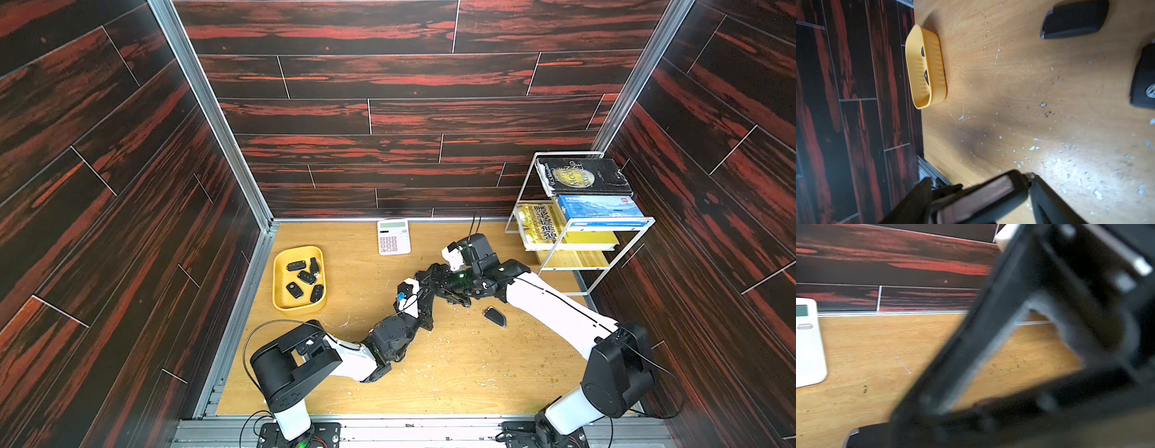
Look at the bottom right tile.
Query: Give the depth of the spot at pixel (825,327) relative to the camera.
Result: Roughly 445 mm.
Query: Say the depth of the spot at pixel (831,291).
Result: The camera is 503 mm from the spot at pixel (831,291).
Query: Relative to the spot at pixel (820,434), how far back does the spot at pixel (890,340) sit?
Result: About 153 mm further away.
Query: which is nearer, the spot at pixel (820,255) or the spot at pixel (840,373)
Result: Pretty sure it's the spot at pixel (840,373).
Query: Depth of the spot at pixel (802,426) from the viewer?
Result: About 306 mm.
